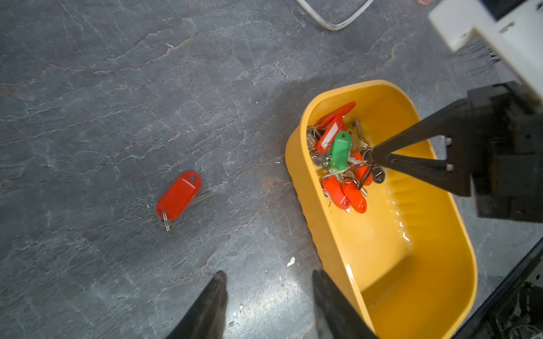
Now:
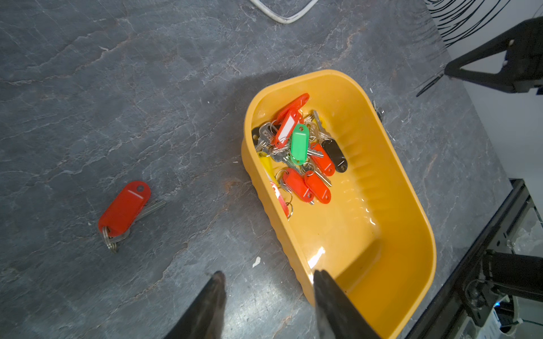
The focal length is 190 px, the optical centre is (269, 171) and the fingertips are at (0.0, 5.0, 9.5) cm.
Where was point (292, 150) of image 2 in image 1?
[333, 156]
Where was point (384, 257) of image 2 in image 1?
[415, 274]
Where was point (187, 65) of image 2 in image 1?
[240, 66]
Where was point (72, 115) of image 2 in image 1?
[140, 105]
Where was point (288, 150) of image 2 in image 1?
[329, 156]
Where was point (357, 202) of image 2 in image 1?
[392, 216]
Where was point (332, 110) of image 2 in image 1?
[375, 120]
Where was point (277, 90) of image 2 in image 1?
[331, 97]
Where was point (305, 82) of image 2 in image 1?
[356, 91]
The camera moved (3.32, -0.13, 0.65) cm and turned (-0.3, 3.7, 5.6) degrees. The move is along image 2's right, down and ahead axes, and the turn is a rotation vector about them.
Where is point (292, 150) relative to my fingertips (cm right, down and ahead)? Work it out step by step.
In image 1: (333, 156)
Lens distortion: small
With the camera's turn undone = (333, 156) rotated by (0.3, -3.7, -5.6) degrees = (318, 150)
Parallax in x = 318 - 292 = 26 px
Pixels from centre = 318 - 269 = 49 px
Depth = (focal length * move right - pixels from centre * move ahead) / parallax = (190 * 3.32 - 49 * 0.65) / 26 = (630.8 - 31.85) / 26 = 598.95 / 26 = 23.0 cm
Right of the camera: about 2.8 cm
Down from the camera: about -2.3 cm
Offset = (right, down, depth) - fingertips = (2.8, -2.3, 23.0) - (0.0, 5.0, 9.5) = (2.8, -7.3, 13.5) cm
Would the fingertips close on that exact spot? no
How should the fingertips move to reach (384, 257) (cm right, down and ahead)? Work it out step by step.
In image 1: (415, 274)
Lens distortion: small
With the camera's turn undone = (415, 274) rotated by (0.3, -3.7, -5.6) degrees = (405, 255)
Parallax in x = 405 - 384 = 21 px
Pixels from centre = 405 - 269 = 136 px
Depth = (focal length * move right - pixels from centre * move ahead) / parallax = (190 * 3.32 - 136 * 0.65) / 21 = (630.8 - 88.4) / 21 = 542.4 / 21 = 25.8 cm
Right of the camera: about 15.5 cm
Down from the camera: about 11.1 cm
Offset = (right, down, depth) - fingertips = (15.5, 11.1, 25.8) - (0.0, 5.0, 9.5) = (15.5, 6.1, 16.3) cm
Would the fingertips close on that exact spot? no
